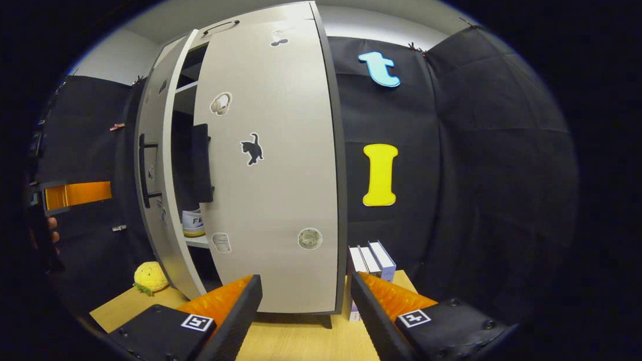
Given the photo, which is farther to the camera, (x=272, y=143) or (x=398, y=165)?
(x=398, y=165)

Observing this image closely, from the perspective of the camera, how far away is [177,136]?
0.47 metres

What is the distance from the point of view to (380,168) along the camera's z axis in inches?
31.03

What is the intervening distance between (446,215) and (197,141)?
102.2 centimetres

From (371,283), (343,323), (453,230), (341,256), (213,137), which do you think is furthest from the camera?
(453,230)

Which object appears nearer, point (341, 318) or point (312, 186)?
point (312, 186)

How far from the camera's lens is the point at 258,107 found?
27.6 cm

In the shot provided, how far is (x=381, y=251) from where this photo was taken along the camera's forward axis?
1.541ft

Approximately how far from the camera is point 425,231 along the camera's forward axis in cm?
86.1

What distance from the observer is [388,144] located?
0.79 metres

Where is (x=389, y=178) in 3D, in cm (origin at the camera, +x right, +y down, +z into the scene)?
(31.1, -1.6, 79.8)

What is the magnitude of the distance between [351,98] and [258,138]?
630 millimetres

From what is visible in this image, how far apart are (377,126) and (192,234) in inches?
32.41

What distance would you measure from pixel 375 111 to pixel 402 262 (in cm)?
87.6

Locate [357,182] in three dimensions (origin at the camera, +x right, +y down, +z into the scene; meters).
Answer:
(0.154, 0.007, 0.780)

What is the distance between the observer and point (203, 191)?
0.809 feet

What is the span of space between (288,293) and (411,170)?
2.534 ft

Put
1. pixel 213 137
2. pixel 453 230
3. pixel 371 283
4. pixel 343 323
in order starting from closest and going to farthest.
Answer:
pixel 371 283 < pixel 213 137 < pixel 343 323 < pixel 453 230

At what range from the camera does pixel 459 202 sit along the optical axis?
689 mm

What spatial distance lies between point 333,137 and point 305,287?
1.098ft

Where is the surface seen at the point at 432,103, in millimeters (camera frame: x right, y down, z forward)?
(616, -483, 793)

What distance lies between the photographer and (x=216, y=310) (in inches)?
2.68

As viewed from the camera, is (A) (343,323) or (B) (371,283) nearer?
(B) (371,283)
